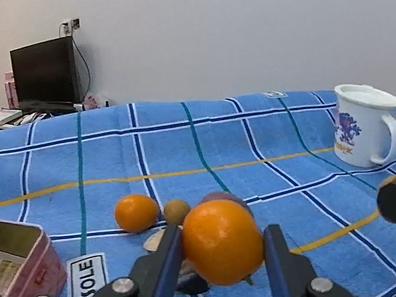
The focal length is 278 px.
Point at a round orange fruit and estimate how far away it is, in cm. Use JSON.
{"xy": [222, 245], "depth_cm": 10.8}
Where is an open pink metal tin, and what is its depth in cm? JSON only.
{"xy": [42, 252], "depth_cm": 16.0}
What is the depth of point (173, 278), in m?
0.095
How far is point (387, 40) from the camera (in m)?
1.009
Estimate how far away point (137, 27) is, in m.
1.369
